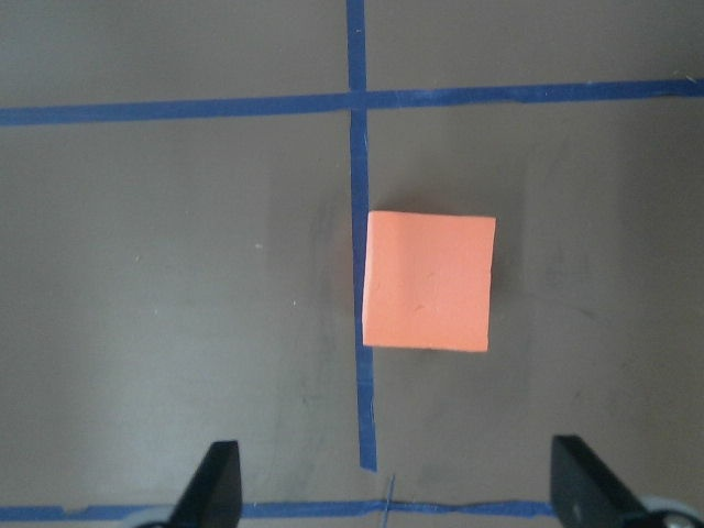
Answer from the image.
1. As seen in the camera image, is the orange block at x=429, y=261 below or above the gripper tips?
above
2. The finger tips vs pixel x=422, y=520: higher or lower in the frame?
higher
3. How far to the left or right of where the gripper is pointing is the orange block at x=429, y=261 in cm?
right 2 centimeters
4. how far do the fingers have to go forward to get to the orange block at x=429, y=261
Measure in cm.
approximately 8 centimeters
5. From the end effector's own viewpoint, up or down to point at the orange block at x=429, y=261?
up
